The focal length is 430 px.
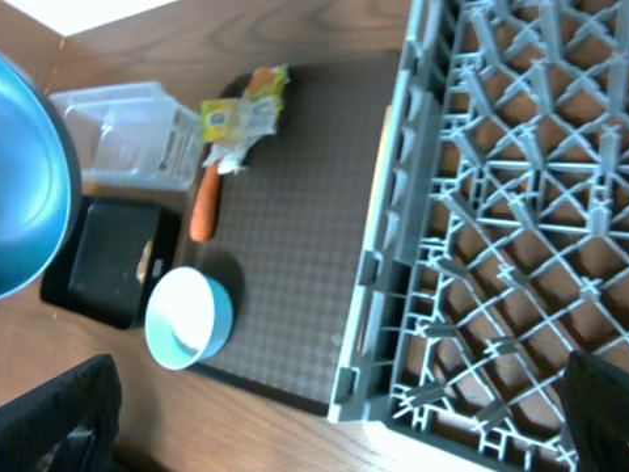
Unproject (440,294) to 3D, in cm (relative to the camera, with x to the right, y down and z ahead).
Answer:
(11.8, 5.4, 39.0)

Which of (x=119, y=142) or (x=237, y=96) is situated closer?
(x=237, y=96)

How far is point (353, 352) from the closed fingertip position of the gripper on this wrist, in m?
0.252

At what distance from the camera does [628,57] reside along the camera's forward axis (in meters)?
0.330

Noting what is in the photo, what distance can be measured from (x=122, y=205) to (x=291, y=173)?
1.133ft

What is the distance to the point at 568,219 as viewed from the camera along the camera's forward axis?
1.127ft

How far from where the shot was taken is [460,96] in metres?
0.421

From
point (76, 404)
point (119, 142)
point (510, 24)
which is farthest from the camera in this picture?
point (119, 142)

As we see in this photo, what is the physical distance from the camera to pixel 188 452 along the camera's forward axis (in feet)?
1.772

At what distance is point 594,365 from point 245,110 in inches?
20.94

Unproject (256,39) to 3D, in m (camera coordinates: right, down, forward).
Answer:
(-0.085, -0.290, 0.634)

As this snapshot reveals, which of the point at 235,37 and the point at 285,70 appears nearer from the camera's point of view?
the point at 285,70

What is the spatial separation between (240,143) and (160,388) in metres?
0.346

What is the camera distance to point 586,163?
0.340 metres

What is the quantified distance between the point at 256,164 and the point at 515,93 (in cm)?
32.7

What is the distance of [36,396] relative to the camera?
0.074 metres

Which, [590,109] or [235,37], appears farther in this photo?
[235,37]

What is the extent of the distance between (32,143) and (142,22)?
61.4cm

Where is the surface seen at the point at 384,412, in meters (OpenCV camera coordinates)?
(0.065, 0.162, 0.386)

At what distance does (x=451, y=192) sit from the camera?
0.380 m

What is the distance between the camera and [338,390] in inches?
13.34

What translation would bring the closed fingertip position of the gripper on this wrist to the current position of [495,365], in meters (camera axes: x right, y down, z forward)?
(0.150, 0.077, 0.262)

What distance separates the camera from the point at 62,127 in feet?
1.008

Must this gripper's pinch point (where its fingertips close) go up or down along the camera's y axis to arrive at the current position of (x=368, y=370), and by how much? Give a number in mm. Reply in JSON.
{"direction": "down", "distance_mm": 80}

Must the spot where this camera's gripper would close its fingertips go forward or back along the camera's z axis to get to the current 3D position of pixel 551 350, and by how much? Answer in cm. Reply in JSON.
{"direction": "forward", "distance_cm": 24.0}

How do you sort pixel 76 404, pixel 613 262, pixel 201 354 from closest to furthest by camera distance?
pixel 76 404 < pixel 613 262 < pixel 201 354

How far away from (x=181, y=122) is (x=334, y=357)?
1.257ft
